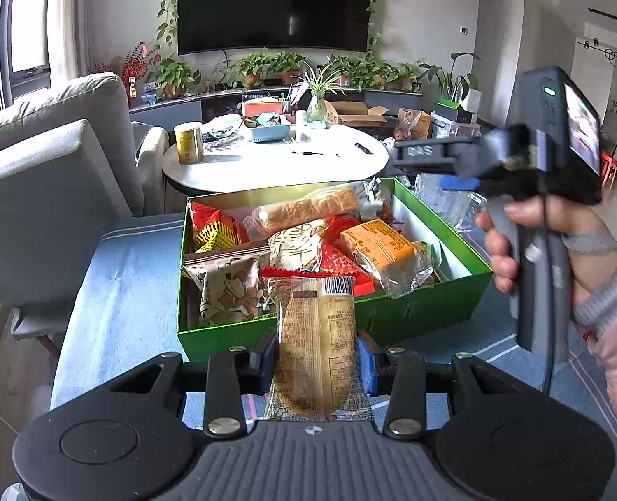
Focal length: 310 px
(1) For this image, determine the depth of the surface at (292, 104). Give it in centimetres. A rough figure will do. Spell it out.
Solution: One hundred twenty-two centimetres
(2) Could you tell me how far apart the surface at (326, 45) and the surface at (174, 344) really are? Give it in centimetres. A rough figure will do. Spell it out.
Solution: Two hundred sixty-nine centimetres
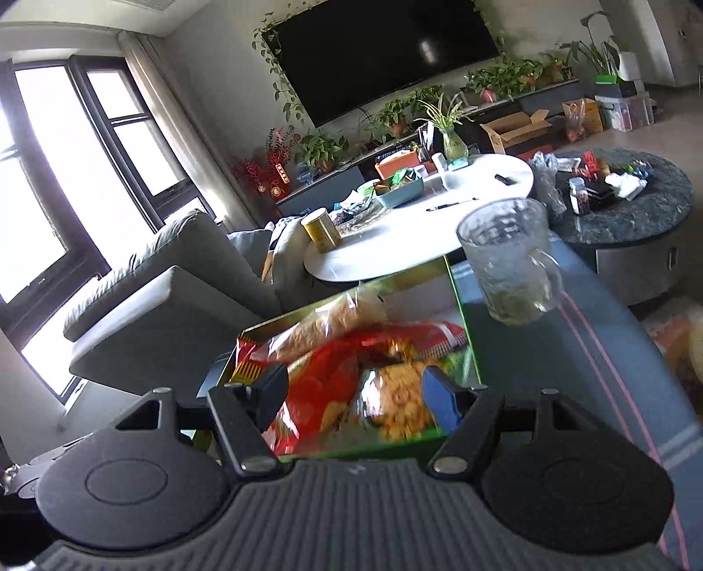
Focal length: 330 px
(3) For this image, determine the depth of the surface at (127, 431). Give it in centimetres. A rough figure will do. Spell it out.
Solution: Six centimetres
(4) Could you tell me how far apart the surface at (585, 66) and the surface at (127, 431) really are? Give it in centimetres. A rough figure will do. Spell it out.
Solution: Three hundred nineteen centimetres
